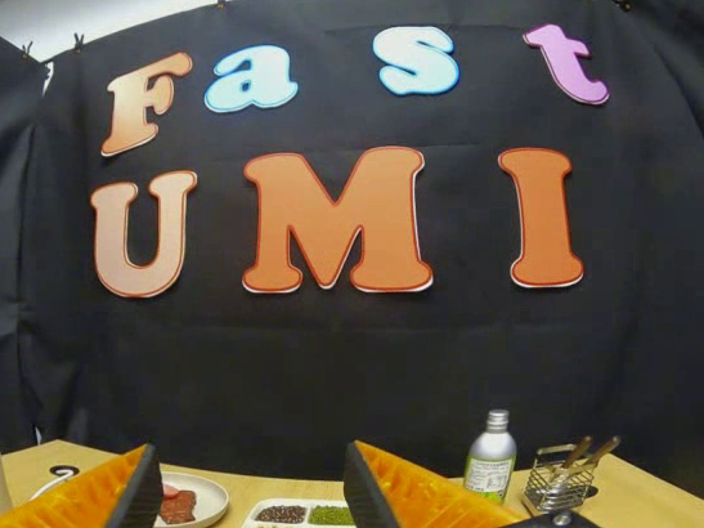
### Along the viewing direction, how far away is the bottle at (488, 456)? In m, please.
0.434m.

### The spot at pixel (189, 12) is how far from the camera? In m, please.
1.034m.

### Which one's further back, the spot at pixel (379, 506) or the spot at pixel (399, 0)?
The spot at pixel (399, 0).

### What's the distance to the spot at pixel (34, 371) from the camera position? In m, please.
0.850m.

